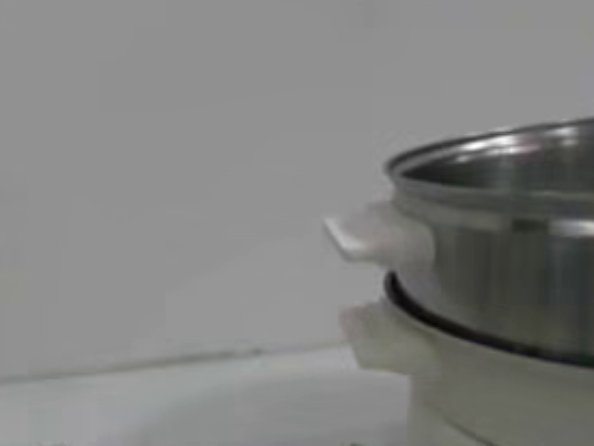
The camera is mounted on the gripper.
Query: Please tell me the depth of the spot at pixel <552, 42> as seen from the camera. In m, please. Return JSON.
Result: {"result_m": 0.722}
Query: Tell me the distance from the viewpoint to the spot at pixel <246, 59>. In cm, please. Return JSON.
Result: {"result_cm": 67.9}
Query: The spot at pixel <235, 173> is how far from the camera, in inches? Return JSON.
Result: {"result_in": 27.5}
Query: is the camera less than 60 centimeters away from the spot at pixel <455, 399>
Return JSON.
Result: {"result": true}
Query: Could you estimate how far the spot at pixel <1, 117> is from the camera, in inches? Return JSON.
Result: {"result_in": 25.7}
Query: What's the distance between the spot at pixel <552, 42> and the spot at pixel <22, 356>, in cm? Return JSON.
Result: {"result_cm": 60.0}
